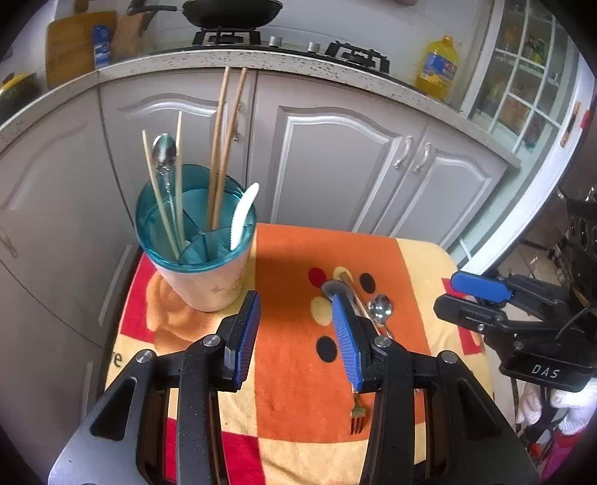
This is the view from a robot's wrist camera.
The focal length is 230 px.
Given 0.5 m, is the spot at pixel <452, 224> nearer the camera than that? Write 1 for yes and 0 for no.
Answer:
0
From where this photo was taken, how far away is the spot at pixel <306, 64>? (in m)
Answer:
Around 0.366 m.
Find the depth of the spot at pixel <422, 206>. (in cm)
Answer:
Around 70.7 cm.
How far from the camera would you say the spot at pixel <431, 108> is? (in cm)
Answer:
Around 41.9 cm.
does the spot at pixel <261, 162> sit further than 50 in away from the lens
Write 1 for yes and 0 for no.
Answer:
0
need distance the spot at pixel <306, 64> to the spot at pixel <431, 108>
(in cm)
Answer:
Around 31.9 cm.
